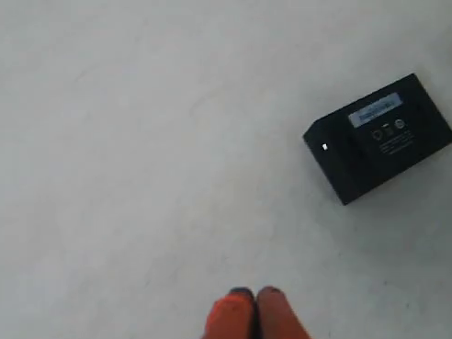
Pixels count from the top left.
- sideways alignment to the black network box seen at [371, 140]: Right 6.8 centimeters.
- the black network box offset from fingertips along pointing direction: 16.1 centimeters.
